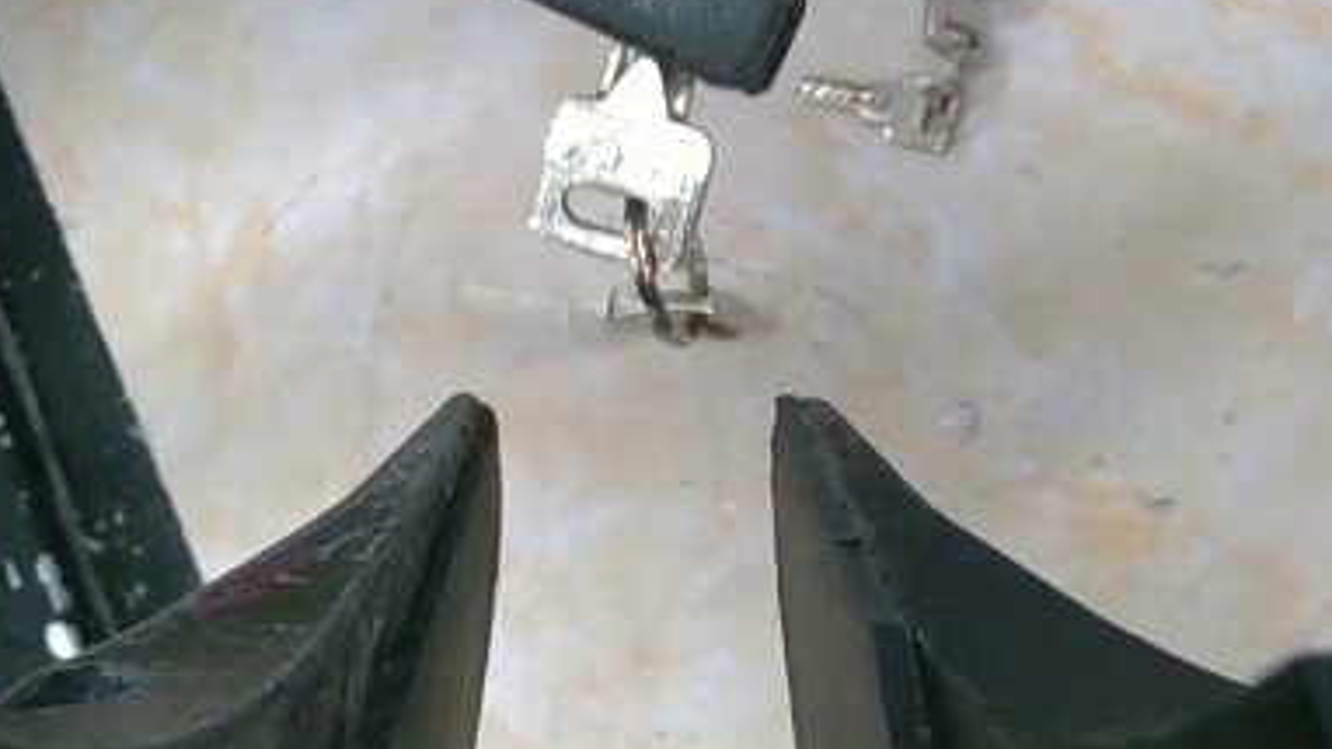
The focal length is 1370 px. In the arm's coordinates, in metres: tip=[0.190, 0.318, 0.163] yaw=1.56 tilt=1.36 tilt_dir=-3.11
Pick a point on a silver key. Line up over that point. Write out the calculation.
Silver key: at (622, 144)
Going straight down, the gripper lands at: (804, 675)
Error right in the image ≈ 0.001 m
Error up in the image ≈ 0.024 m
Image right, in the arm's axes = (cos(yaw), sin(yaw)) = (cos(1.56), sin(1.56)) = (0.011, 1.000)
Image up, in the arm's axes = (-sin(yaw), cos(yaw)) = (-1.000, 0.011)
Move = error right × image right + error up × image up = 0.001 × (0.011, 1.000) + 0.024 × (-1.000, 0.011) = (-0.024, 0.001) m
New position = tip + move = (0.190, 0.318) + (-0.024, 0.001) = (0.166, 0.319) m
Length of the move = √((-0.024)² + 0.001²) = 0.024 m
Lined up before the move (within 0.02 m)? 0.024 ≥ 0.02, so no
